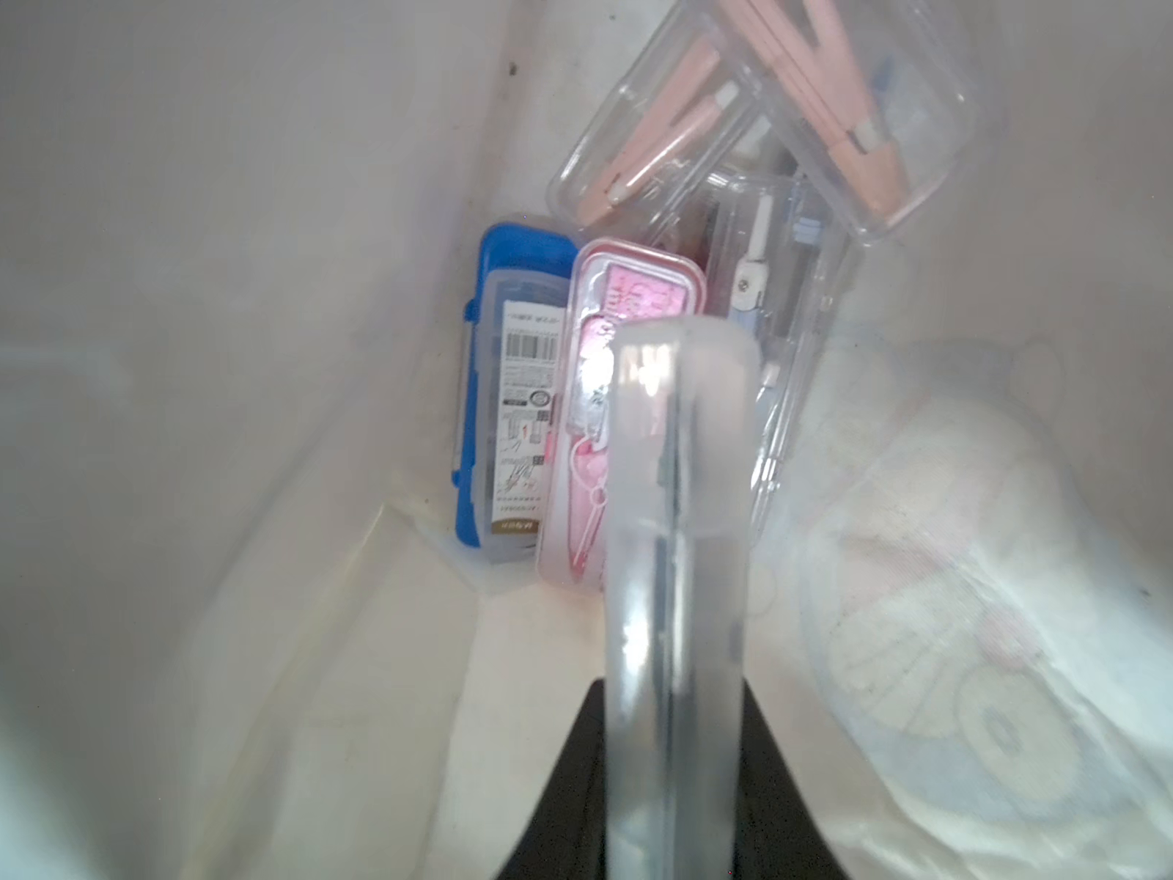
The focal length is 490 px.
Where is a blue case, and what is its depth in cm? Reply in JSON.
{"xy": [515, 246], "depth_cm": 18.6}
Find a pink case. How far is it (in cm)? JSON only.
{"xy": [632, 282], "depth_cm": 17.1}
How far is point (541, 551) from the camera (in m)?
0.226
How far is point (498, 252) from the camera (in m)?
0.187
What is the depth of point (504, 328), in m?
0.189
